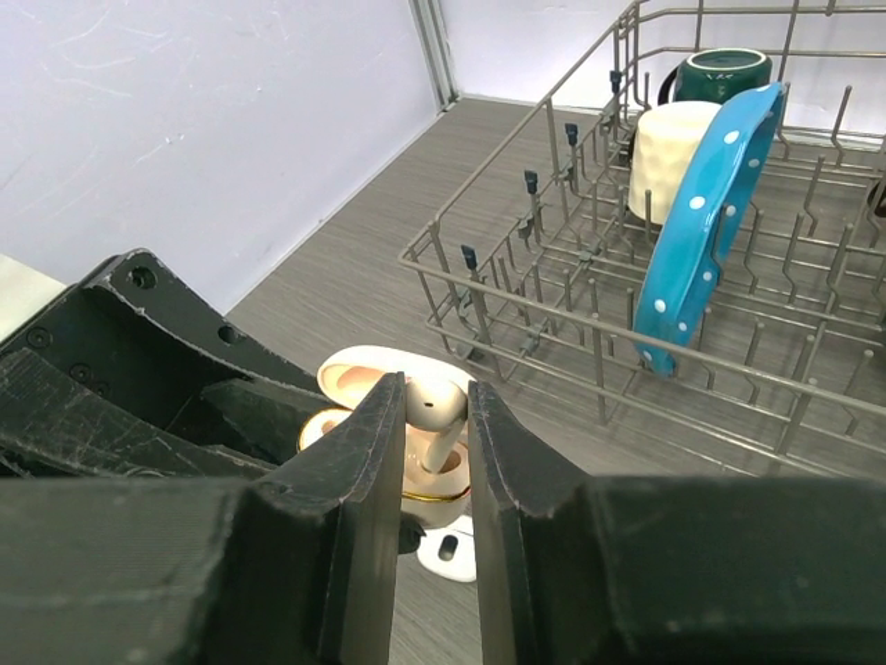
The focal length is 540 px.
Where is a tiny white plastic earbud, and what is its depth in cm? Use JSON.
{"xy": [435, 401], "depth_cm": 15.0}
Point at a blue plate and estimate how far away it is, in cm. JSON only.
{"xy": [717, 186], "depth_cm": 27.1}
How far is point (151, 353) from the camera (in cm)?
17.9
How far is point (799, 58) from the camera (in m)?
0.55
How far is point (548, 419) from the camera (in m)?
0.45
